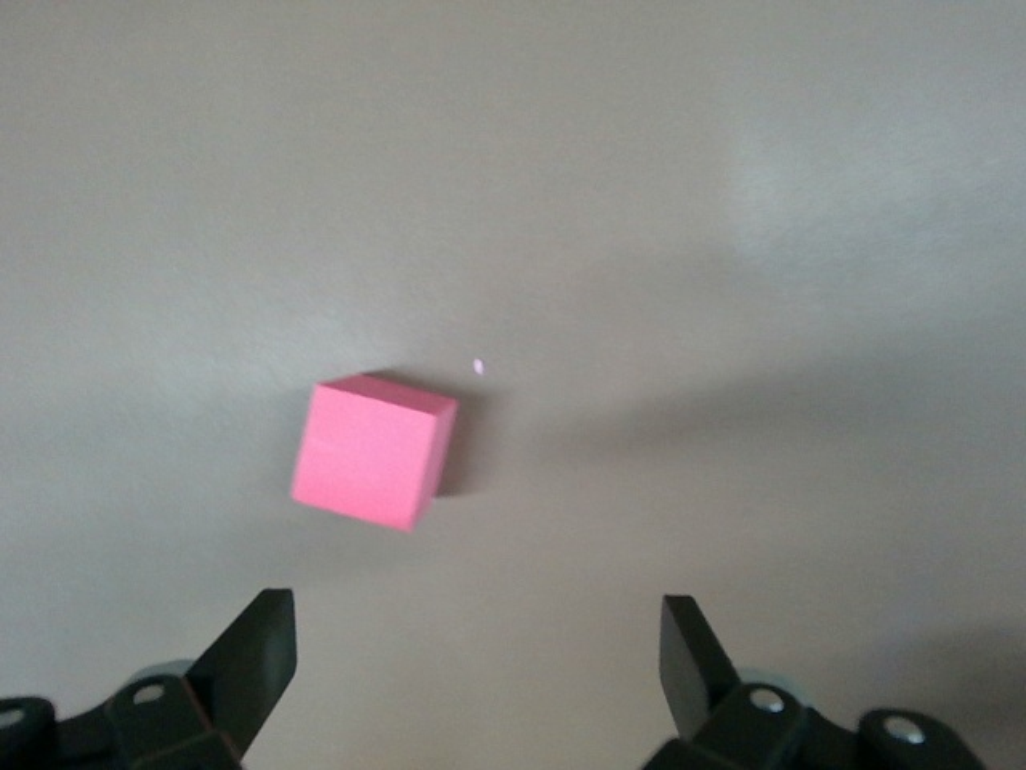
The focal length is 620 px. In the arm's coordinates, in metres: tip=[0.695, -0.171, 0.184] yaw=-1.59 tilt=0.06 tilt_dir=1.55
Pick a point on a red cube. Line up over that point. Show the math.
Red cube: at (374, 453)
Where the gripper would land: (519, 471)
Offset right in the image ≈ -0.065 m
Offset up in the image ≈ 0.023 m
Image right, in the arm's axes = (cos(yaw), sin(yaw)) = (cos(-1.59), sin(-1.59)) = (-0.019, -1.000)
Image up, in the arm's axes = (-sin(yaw), cos(yaw)) = (1.000, -0.019)
Move = offset right · image right + offset up · image up = -0.065 · (-0.019, -1.000) + 0.023 · (1.000, -0.019) = (0.024, 0.065) m
New position = tip + move = (0.695, -0.171) + (0.024, 0.065) = (0.719, -0.106) m
Length of the move = √(0.024² + 0.065²) = 0.069 m
Lined up before the move (within 0.02 m)? 0.069 ≥ 0.02, so no
